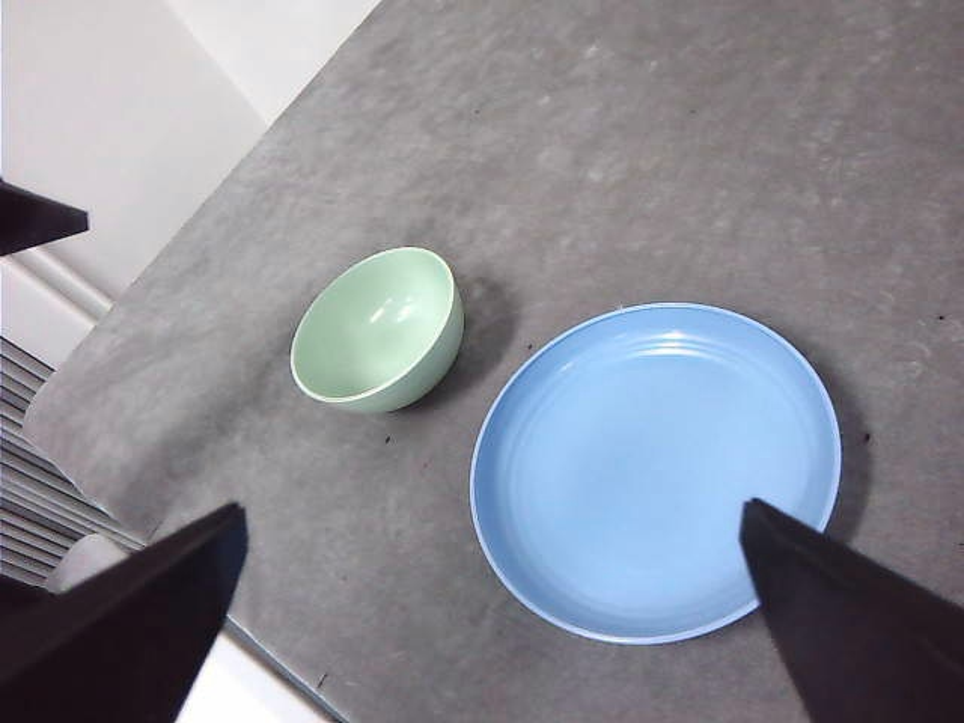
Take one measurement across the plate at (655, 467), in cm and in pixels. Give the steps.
Actual span ≈ 19.6 cm
Edge pixels: (530, 610), (774, 331)
Span in the image = √((774 − 530)² + (610 − 331)²) = 371 px
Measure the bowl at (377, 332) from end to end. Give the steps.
Actual span ≈ 13.2 cm
Edge pixels: (317, 399), (449, 267)
Span in the image = √((449 − 317)² + (399 − 267)²) = 187 px
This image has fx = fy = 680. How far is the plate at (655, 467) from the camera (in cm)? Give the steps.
Distance = focal length × actual span / span in the image = 680 × 19.6 / 371 = 35.9 cm
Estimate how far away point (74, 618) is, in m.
0.083
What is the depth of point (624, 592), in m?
0.349
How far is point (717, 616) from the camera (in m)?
0.311
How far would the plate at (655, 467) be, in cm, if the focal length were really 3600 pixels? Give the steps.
Distance = focal length × actual span / span in the image = 3600 × 19.6 / 371 = 190.2 cm
